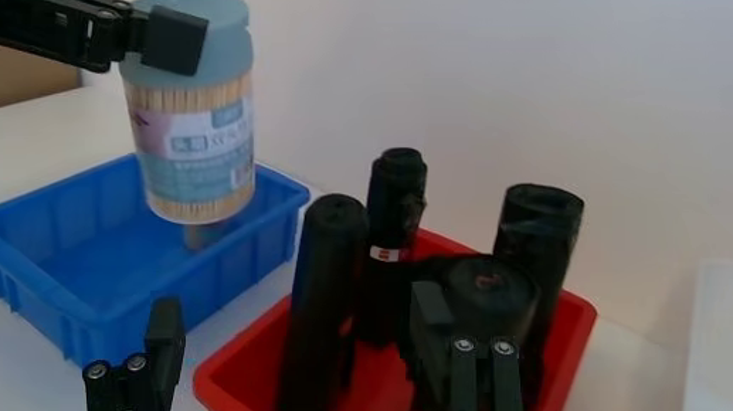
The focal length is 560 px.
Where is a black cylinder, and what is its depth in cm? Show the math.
Position in the image: (335, 227)
Edges: (290, 303), (352, 312)
Size in the image = √((352 − 290)² + (312 − 303)²) = 63 px
True size ≈ 3.6 cm
Depth = focal length × true size ÷ size in the image = 560 × 3.6 ÷ 63 = 32.0 cm
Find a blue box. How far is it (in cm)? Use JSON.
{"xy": [80, 255], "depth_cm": 51.4}
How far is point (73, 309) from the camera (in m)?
0.361
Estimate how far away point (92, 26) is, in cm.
15.8
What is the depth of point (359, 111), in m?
0.595
